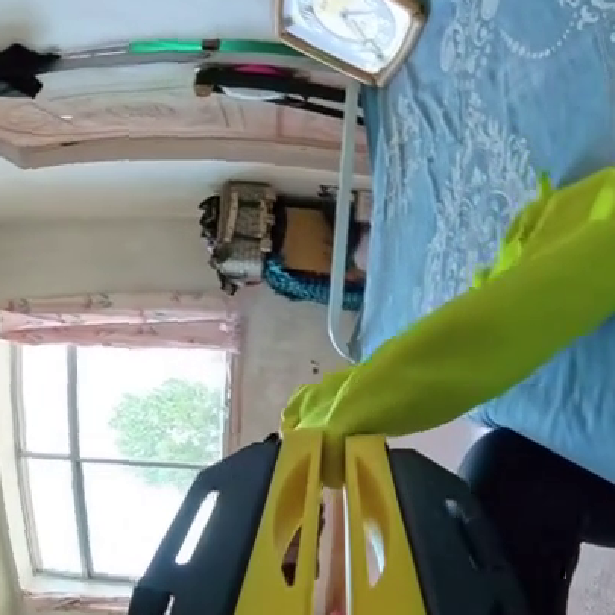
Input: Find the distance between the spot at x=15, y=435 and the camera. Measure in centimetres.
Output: That's 524.9 centimetres.
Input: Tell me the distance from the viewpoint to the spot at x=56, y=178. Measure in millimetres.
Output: Depth: 4001 millimetres.
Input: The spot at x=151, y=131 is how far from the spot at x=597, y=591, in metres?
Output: Close to 4.212 metres.
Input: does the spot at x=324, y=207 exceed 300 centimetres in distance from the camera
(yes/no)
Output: yes
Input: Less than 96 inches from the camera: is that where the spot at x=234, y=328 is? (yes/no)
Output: no
